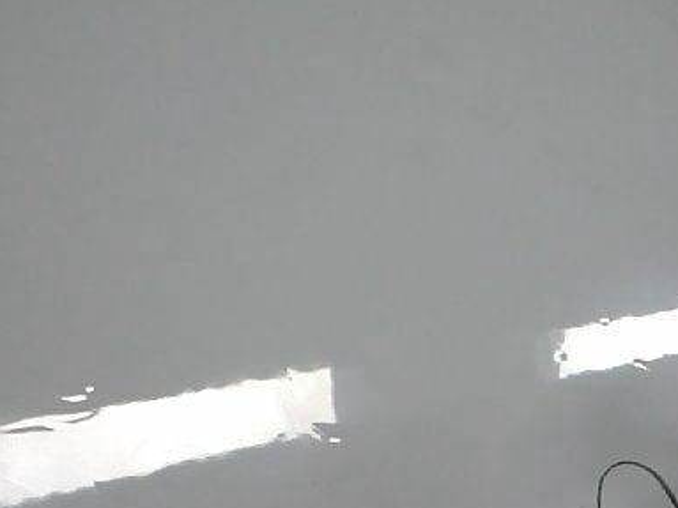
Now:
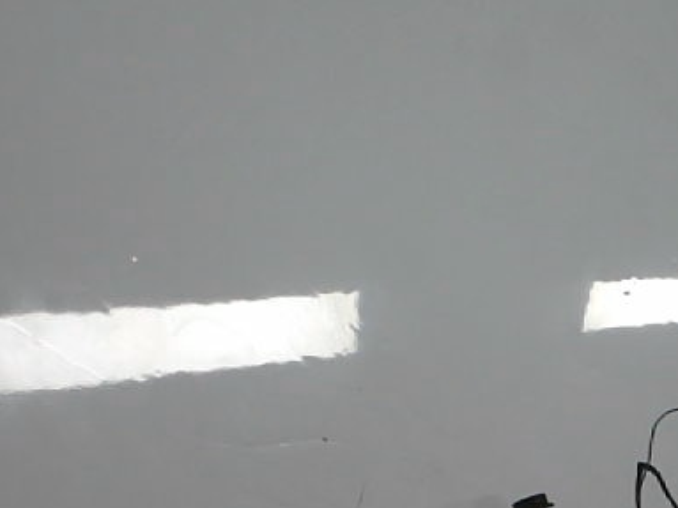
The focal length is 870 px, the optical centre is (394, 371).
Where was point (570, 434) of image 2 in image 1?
[521, 496]
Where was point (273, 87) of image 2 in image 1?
[211, 197]
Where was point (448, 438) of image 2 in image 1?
out of view
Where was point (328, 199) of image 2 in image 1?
[270, 295]
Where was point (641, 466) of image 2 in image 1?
out of view
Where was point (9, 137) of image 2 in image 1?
out of view
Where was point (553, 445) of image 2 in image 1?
out of view
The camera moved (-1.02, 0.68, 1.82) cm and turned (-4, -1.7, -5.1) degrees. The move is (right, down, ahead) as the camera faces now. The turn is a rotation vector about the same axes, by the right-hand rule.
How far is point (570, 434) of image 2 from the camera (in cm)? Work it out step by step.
In image 1: (521, 496)
Lens distortion: small
Without the rotation = (521, 496) rotated by (4, 1.7, 5.1) degrees = (537, 447)
Disparity in x = 537 - 570 = -33 px
Pixels from centre = 537 - 394 = 143 px
Depth = (focal length * move right - pixels from centre * move ahead) / disparity = (870 * (-1.02) - 143 * 1.82) / (-33) = (-887.4 - 260.26) / (-33) = -1147.66 / (-33) = 34.8 cm
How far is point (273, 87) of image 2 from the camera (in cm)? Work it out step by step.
In image 1: (211, 197)
Lens distortion: small
Without the rotation = (211, 197) rotated by (4, 1.7, 5.1) degrees = (254, 119)
Disparity in y = 119 - 87 = 32 px
Pixels from centre = 119 - 371 = -252 px
Depth = (focal length * move down - pixels from centre * move ahead) / disparity = (870 * 0.68 - (-252) * 1.82) / 32 = (591.6 - (-458.64)) / 32 = 1050.24 / 32 = 32.8 cm
